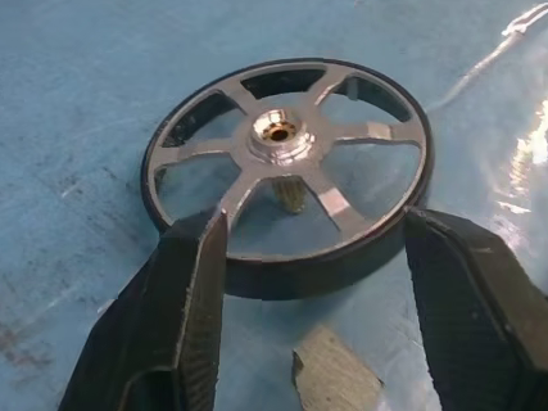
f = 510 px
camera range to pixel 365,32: 221 mm
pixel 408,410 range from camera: 132 mm
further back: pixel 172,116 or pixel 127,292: pixel 172,116
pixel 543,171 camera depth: 185 mm
